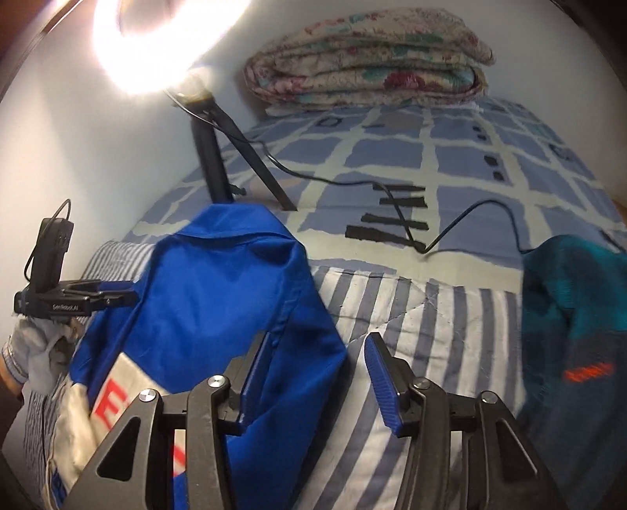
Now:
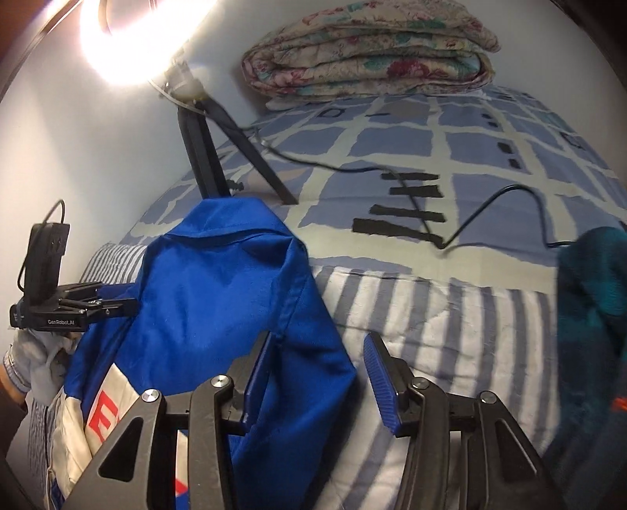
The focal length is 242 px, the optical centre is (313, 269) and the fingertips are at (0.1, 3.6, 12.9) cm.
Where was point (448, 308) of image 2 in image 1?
[424, 302]
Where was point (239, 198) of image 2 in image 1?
[246, 204]
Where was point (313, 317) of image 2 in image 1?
[311, 308]
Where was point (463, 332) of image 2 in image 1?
[437, 322]
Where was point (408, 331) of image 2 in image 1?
[390, 319]
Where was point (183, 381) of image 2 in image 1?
[195, 365]
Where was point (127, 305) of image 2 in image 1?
[128, 297]
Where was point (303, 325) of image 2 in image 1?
[303, 313]
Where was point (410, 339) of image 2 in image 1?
[393, 326]
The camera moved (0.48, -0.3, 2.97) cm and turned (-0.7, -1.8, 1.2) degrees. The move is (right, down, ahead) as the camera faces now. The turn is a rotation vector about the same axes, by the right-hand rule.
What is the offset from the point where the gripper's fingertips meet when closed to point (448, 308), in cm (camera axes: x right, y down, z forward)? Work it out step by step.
Same point in image 1: (424, 302)
Lens distortion: too large to triangulate
Depth by eye ≈ 12.6 cm
Right of the camera ≈ 8.0 cm
Down from the camera ≈ 2.3 cm
From the fingertips = (right, down, depth) − fingertips = (8.0, 2.3, 12.6) − (0.1, 3.6, 12.9) = (7.9, -1.3, -0.3) cm
If I closed now, would that point be between the fingertips? no
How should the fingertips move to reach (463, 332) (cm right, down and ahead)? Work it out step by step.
Same point in image 1: (437, 322)
Lens distortion: too large to triangulate
Depth by eye ≈ 11.5 cm
Right of the camera ≈ 8.5 cm
Down from the camera ≈ 3.6 cm
From the fingertips = (right, down, depth) − fingertips = (8.5, 3.6, 11.5) − (0.1, 3.6, 12.9) = (8.4, 0.0, -1.4) cm
If I closed now, would that point be between the fingertips? no
